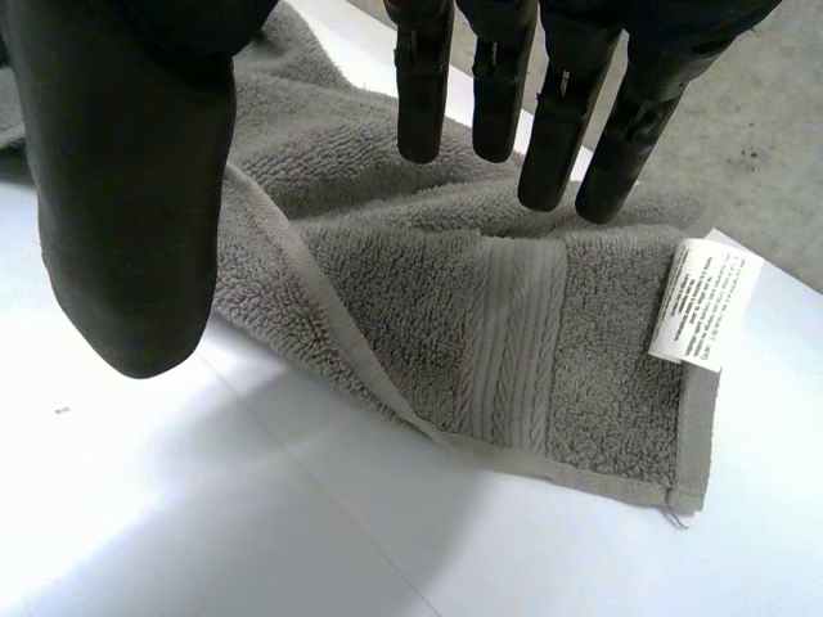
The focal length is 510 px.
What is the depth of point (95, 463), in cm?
13.4
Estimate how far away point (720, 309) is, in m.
0.187
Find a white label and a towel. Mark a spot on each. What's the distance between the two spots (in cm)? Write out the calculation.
White label: pixel (713, 277), depth ≈ 19.0 cm
Towel: pixel (486, 321), depth ≈ 20.1 cm
Offset across the image ≈ 8.6 cm
Depth offset = 20.1 - 19.0 = 1.1 cm
Distance = sqrt(offset across the image^2 + depth offset^2) = sqrt(8.6^2 + 1.1^2) = 8.7 cm
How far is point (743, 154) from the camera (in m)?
0.506
